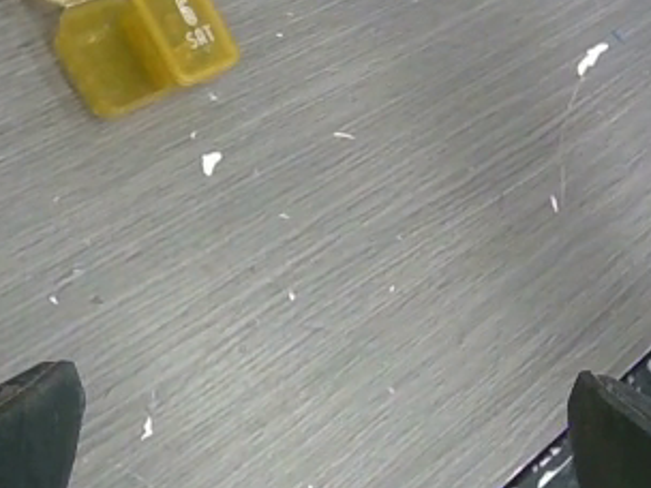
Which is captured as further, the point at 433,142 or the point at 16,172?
the point at 433,142

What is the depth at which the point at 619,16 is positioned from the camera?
475mm

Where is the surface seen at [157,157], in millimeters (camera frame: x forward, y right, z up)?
(328, -65, 33)

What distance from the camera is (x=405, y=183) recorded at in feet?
1.26

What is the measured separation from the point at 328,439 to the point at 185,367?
6.8 cm

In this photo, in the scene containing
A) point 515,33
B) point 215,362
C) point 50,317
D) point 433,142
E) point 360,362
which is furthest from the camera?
point 515,33

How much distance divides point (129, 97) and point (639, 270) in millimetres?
286

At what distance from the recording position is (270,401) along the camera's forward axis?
33.3 centimetres

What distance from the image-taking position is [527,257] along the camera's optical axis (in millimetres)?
411

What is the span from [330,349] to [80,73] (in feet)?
0.48

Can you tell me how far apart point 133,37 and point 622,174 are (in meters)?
0.28

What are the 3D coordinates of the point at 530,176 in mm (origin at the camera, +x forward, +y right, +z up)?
(421, 102, 33)

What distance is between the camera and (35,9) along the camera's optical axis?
315 millimetres

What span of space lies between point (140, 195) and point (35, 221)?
40 mm

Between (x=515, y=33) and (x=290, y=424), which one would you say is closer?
(x=290, y=424)

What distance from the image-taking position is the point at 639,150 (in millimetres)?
465

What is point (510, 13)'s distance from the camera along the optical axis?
1.424 feet

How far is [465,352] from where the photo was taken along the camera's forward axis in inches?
15.09

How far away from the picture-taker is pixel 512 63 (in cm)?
42.8

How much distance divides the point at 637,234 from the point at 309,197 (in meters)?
0.20

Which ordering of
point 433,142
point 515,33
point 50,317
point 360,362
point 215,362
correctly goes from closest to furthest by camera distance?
point 50,317 → point 215,362 → point 360,362 → point 433,142 → point 515,33

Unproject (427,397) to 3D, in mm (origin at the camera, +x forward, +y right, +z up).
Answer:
(369, 45, -68)

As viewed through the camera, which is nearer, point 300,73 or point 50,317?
point 50,317
